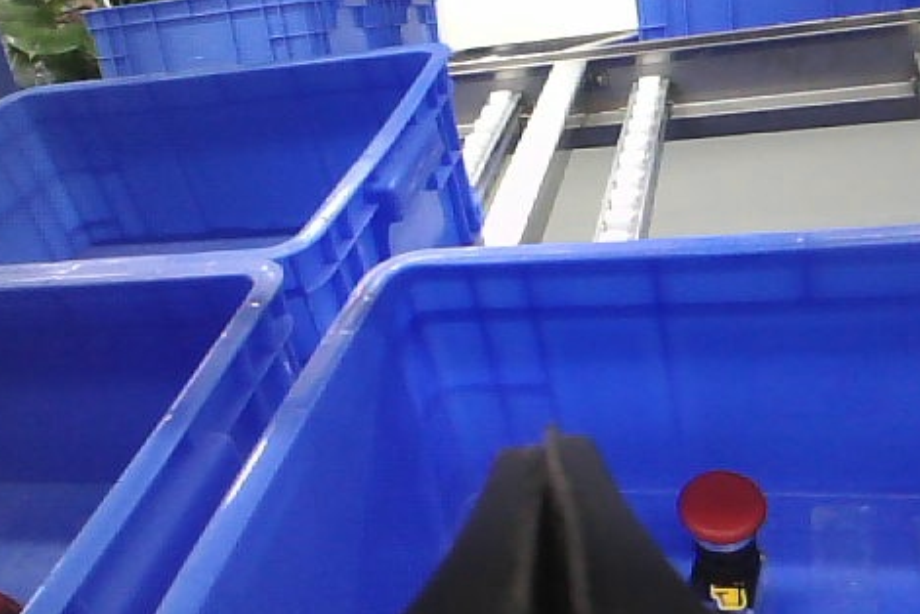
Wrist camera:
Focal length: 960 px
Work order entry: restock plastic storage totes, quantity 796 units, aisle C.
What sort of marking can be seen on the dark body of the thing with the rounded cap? It has a small yellow patch with a dark mark on it.
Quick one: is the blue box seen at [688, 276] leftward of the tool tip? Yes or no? No.
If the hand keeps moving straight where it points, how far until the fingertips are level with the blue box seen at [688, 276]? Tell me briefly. 325 mm in the pointing direction.
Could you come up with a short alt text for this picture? A dark gripper reaches into a blue plastic bin holding a red-topped black object, with more blue bins nearby.
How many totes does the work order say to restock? The work order calls for 796 units.
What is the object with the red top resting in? A blue plastic bin
